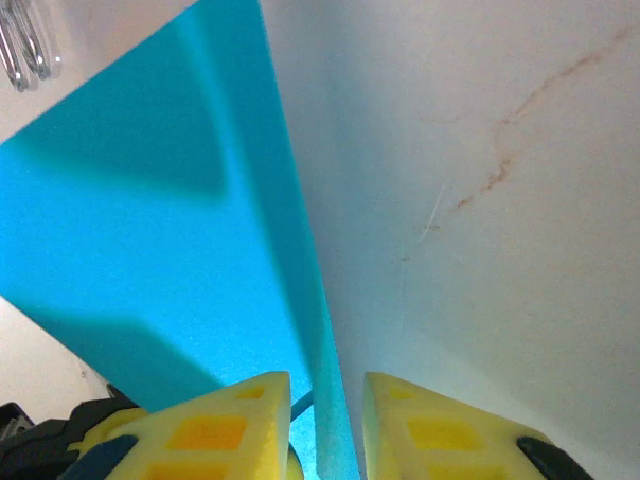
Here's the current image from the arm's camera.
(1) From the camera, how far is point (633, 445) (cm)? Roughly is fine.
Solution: 7 cm
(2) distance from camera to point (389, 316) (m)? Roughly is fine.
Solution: 0.11 m
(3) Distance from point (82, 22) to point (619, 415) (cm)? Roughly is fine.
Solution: 24 cm
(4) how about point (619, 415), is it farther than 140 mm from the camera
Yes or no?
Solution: No
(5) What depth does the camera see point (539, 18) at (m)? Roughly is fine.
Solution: 0.06 m
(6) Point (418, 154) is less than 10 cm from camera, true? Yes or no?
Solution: Yes
